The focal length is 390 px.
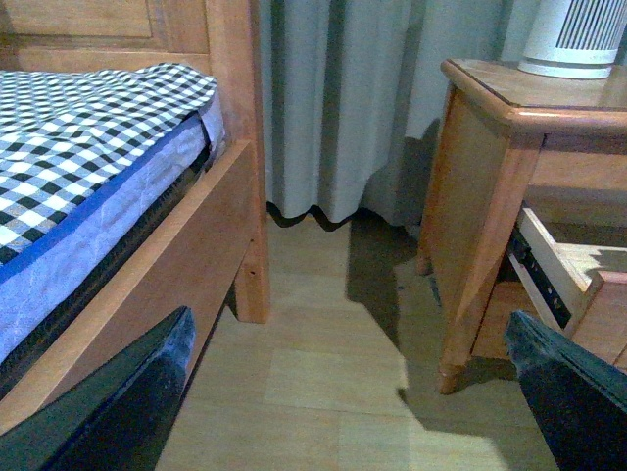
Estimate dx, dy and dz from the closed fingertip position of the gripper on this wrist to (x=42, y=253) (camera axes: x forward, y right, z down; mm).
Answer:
(139, -177, -14)

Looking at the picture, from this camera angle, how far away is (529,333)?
9.2cm

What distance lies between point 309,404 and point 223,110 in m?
0.488

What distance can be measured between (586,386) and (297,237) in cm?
102.0

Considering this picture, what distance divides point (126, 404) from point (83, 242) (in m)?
0.242

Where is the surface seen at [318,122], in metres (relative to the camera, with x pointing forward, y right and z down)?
(0.995, 0.015, -0.302)

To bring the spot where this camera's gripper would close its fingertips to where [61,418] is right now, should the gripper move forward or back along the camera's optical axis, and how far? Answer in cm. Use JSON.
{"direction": "back", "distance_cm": 3.9}

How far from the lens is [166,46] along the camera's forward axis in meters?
0.560

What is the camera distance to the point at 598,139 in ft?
1.435

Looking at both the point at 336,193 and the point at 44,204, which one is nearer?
the point at 44,204

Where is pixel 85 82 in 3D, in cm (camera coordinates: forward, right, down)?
(46.9, -27.5, -19.1)

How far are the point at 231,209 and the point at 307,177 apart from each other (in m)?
0.546

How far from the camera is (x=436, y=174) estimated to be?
0.778m

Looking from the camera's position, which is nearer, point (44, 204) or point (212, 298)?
point (44, 204)

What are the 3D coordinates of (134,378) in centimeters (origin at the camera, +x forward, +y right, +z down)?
(7.4, -3.4, 2.6)

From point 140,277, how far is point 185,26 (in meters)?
0.398

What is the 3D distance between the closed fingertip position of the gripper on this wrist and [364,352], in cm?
67.8

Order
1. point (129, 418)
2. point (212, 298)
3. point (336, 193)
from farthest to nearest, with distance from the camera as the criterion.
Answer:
point (336, 193)
point (212, 298)
point (129, 418)

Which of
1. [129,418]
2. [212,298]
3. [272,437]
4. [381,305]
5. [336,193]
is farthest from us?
[336,193]

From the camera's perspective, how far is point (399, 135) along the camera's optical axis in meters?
0.969

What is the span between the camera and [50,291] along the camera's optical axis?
249 mm

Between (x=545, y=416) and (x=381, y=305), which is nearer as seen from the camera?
(x=545, y=416)

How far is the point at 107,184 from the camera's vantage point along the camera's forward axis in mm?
301

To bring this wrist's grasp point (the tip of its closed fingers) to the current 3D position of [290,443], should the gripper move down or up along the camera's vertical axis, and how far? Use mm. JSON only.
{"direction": "down", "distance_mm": 288}

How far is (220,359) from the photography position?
0.728 metres

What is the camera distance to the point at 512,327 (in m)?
0.100

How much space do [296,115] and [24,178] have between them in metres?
0.751
